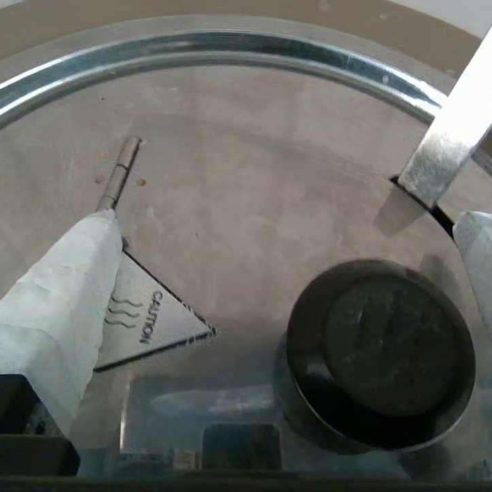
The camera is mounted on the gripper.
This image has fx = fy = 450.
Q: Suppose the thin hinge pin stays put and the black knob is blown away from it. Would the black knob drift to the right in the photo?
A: yes
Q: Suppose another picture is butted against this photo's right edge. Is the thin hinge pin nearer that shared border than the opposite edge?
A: no
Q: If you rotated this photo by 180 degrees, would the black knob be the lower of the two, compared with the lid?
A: no
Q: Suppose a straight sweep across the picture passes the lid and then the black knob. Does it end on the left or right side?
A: right
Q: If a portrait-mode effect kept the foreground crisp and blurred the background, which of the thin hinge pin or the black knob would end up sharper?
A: the black knob
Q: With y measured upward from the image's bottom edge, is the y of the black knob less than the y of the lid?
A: yes
